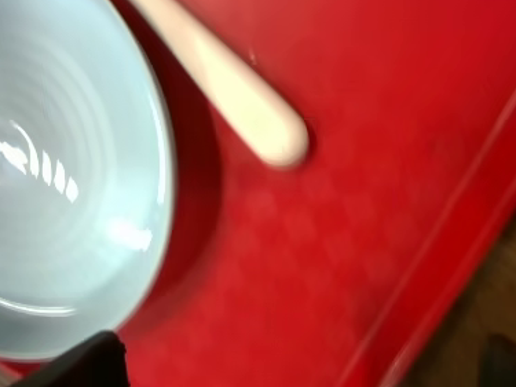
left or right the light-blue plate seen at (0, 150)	left
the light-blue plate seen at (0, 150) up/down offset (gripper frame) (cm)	up by 0.3
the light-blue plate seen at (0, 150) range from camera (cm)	20.3
